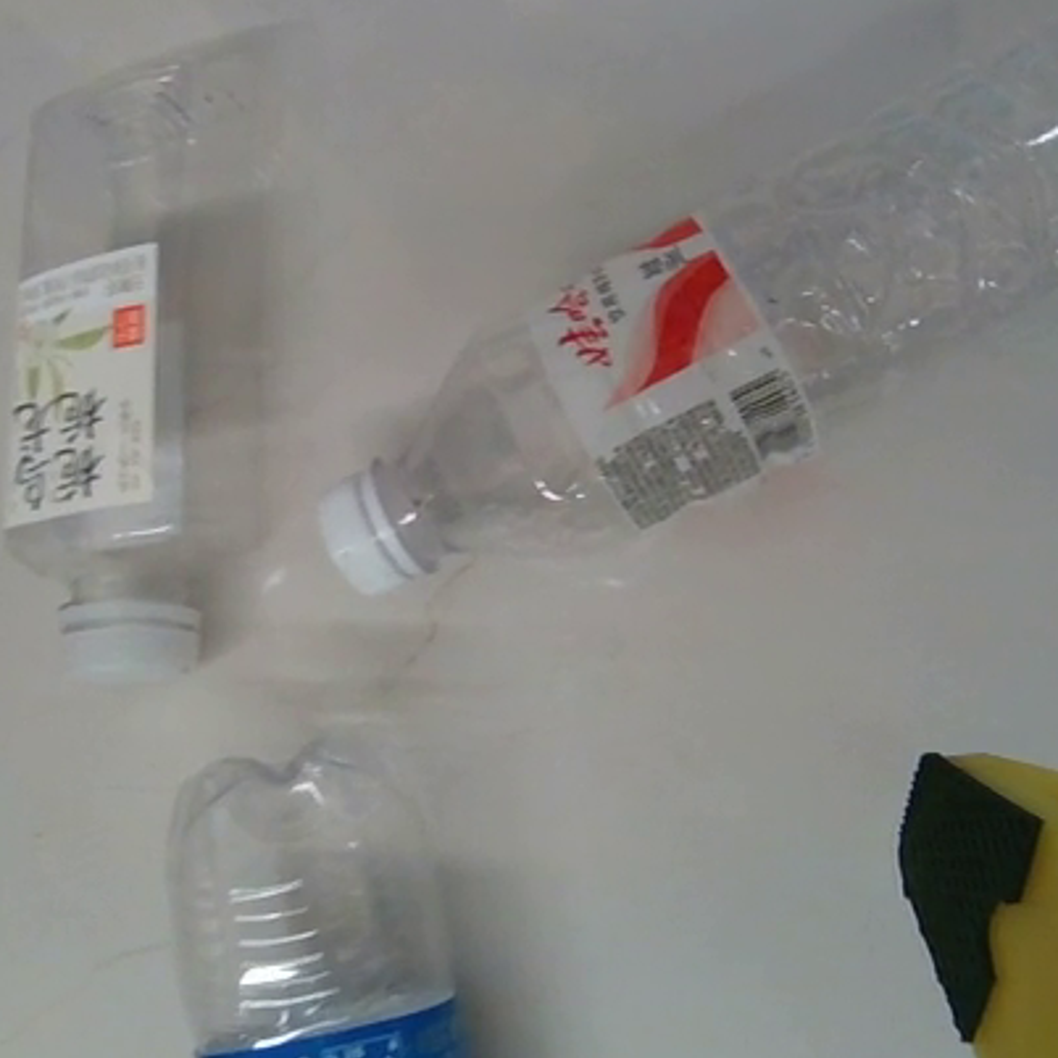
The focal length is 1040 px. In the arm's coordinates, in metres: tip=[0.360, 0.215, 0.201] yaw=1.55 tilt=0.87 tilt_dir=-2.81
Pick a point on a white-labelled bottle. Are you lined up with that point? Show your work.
White-labelled bottle: pixel (669, 377)
Where the gripper would land if it went straight down: (678, 799)
Gap right in the image ≈ 0.013 m
Gap up in the image ≈ 0.087 m
Image right, in the arm's axes = (cos(yaw), sin(yaw)) = (cos(1.55), sin(1.55)) = (0.021, 1.000)
Image up, in the arm's axes = (-sin(yaw), cos(yaw)) = (-1.000, 0.021)
Move = gap right · image right + gap up · image up = 0.013 · (0.021, 1.000) + 0.087 · (-1.000, 0.021) = (-0.087, 0.015) m
Goal = tip + move = (0.360, 0.215) + (-0.087, 0.015) = (0.273, 0.230) m
Length of the move = √((-0.087)² + 0.015²) = 0.088 m
Lined up (within 0.02 m)? 0.088 ≥ 0.02, so no
